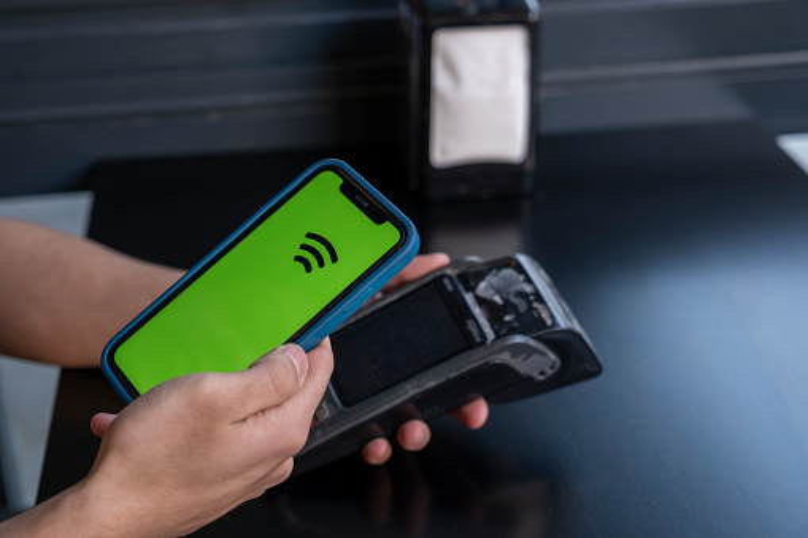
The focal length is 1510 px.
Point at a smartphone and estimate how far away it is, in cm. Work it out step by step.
Location: (270, 281)
Endpoints: (111, 380), (391, 205)
Span in the image = √((391 − 111)² + (380 − 205)²) = 330 px
Physical span ≈ 14.5 cm
Distance from the camera = focal length × physical span ÷ span in the image = 1510 × 14.5 ÷ 330 = 66.3 cm
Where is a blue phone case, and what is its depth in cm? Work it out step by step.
Location: (337, 308)
Endpoints: (102, 356), (413, 226)
Span in the image = √((413 − 102)² + (356 − 226)²) = 337 px
Physical span ≈ 14.4 cm
Distance from the camera = focal length × physical span ÷ span in the image = 1510 × 14.4 ÷ 337 = 64.5 cm
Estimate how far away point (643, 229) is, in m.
0.856
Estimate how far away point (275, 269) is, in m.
0.669
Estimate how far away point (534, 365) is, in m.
0.686
